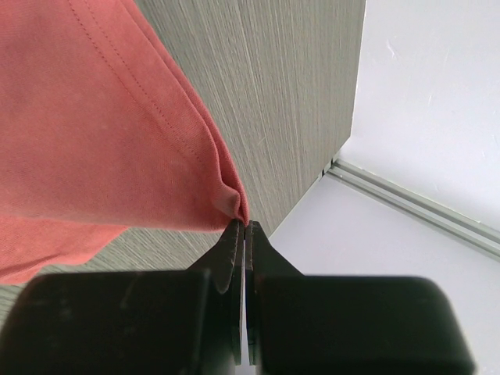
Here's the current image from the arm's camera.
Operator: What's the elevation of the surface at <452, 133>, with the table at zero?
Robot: 13.9cm
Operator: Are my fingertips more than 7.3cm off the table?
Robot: yes
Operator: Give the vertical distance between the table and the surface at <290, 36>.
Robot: 0.0cm
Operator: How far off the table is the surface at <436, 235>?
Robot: 18.8cm
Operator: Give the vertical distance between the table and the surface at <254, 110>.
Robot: 0.0cm
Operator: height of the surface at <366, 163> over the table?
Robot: 3.4cm
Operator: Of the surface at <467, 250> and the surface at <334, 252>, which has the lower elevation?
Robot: the surface at <334, 252>
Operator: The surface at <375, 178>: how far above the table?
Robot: 6.0cm
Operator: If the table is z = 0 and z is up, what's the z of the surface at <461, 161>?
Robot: 16.5cm
